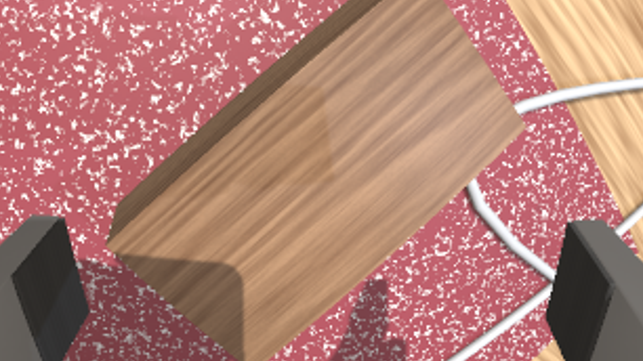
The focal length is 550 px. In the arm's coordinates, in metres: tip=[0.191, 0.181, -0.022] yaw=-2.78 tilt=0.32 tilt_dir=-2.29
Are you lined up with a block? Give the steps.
Block: pixel (318, 168)
Where the gripper would land: (269, 195)
Offset right in the image ~ 0.012 m
Offset up in the image ~ 0.006 m
Image right, in the arm's axes = (cos(yaw), sin(yaw)) = (cos(-2.78), sin(-2.78)) = (-0.935, -0.354)
Image up, in the arm's axes = (-sin(yaw), cos(yaw)) = (0.354, -0.935)
Move = offset right * image right + offset up * image up = 0.012 * (-0.935, -0.354) + 0.006 * (0.354, -0.935) = (-0.009, -0.010) m
Goal = tip + move = (0.191, 0.181) + (-0.009, -0.010) = (0.182, 0.171) m
Length of the move = sqrt((-0.009)**2 + (-0.010)**2) = 0.013 m
Lined up (within 0.02 m)? 0.013 < 0.02, so yes
